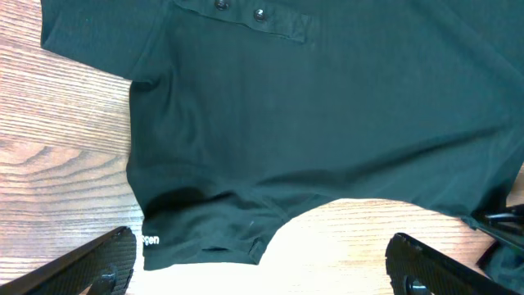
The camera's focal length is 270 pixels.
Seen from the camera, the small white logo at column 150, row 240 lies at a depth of two hundred seventy-five millimetres.
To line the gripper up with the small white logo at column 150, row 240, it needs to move one hundred seventeen millimetres to the left.
